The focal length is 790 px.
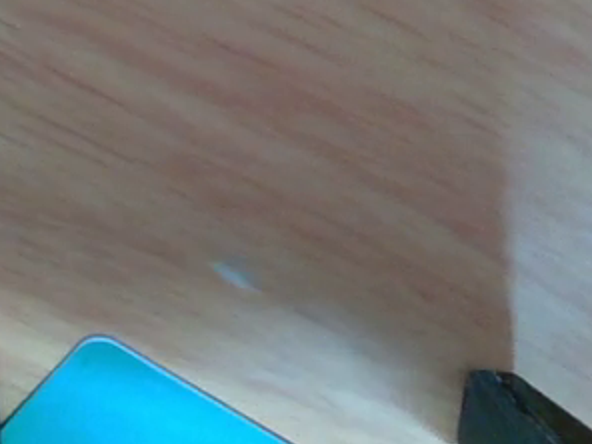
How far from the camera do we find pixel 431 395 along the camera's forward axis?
0.091 metres

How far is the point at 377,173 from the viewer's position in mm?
75

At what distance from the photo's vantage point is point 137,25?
66 mm

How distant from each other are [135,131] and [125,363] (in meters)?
0.028

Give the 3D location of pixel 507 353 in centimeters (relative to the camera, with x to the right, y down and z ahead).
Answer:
(2.3, 1.4, 8.9)

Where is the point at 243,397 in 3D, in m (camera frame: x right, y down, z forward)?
(-0.006, 0.019, 0.090)

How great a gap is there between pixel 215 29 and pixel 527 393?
0.172 feet

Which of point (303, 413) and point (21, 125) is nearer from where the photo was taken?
point (21, 125)

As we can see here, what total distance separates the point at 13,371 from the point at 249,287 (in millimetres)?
29

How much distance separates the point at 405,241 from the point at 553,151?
16 mm

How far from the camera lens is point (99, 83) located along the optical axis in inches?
2.70

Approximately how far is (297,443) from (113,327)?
2.7cm

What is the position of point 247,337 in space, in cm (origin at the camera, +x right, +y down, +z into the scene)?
(-0.5, 1.2, 8.5)

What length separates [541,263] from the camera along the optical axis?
8.2cm

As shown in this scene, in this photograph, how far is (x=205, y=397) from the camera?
3.53 inches

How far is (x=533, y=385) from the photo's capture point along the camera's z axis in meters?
0.092

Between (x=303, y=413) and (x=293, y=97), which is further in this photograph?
(x=303, y=413)

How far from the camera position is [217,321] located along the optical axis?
0.083 metres

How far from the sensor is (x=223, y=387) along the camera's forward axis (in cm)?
8.9
